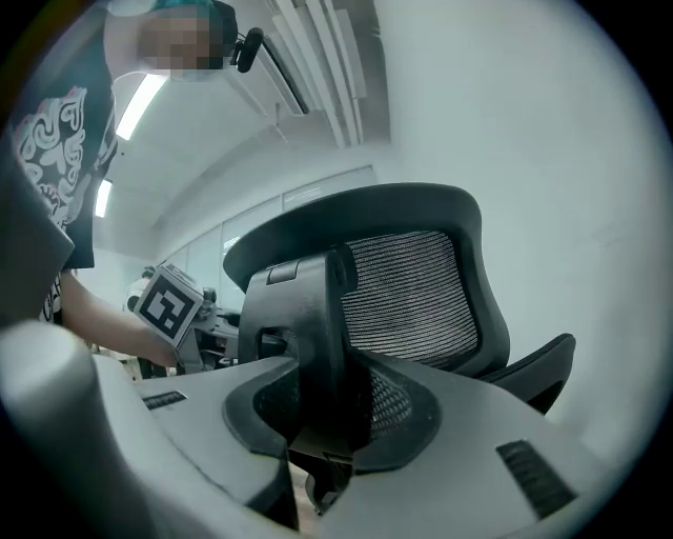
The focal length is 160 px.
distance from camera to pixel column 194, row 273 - 1.996 m
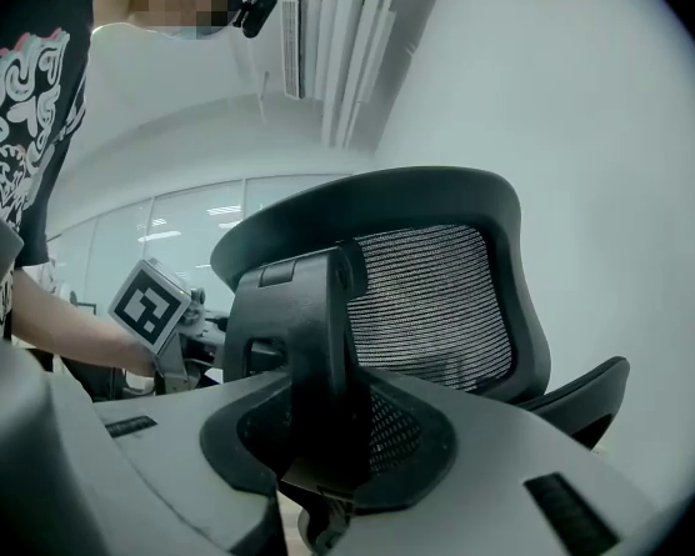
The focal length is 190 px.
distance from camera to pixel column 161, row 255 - 1.255 m
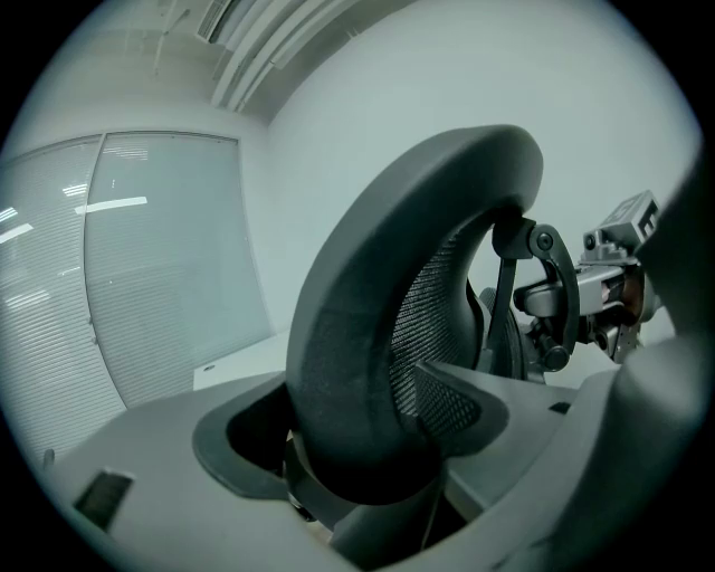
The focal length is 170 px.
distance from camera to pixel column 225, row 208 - 0.894 m
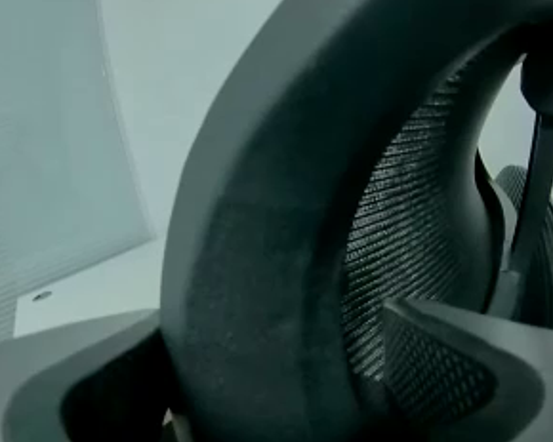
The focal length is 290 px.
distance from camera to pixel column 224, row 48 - 0.840 m
